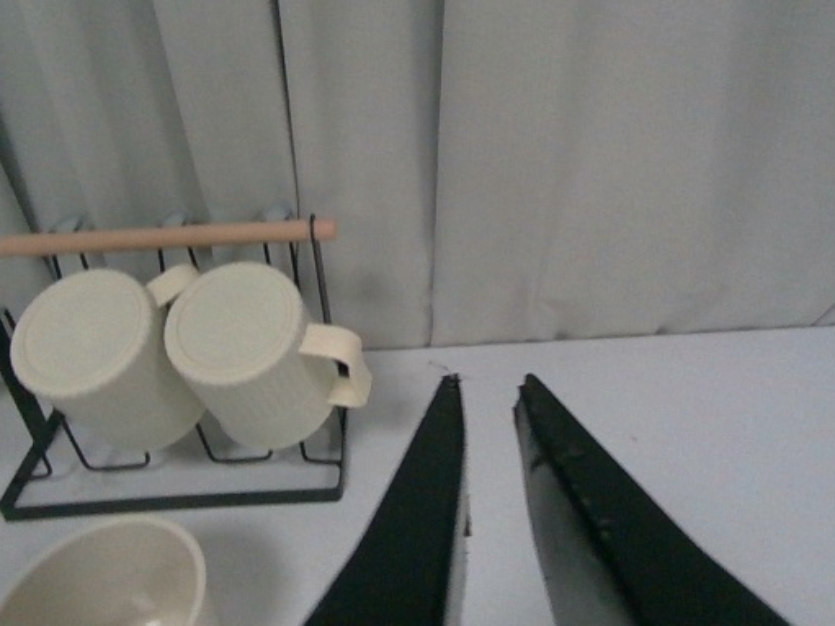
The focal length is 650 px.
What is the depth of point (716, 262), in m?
0.509
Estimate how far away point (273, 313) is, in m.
0.346
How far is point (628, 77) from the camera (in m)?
0.415
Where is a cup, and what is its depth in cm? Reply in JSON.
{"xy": [242, 340], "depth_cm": 33.8}
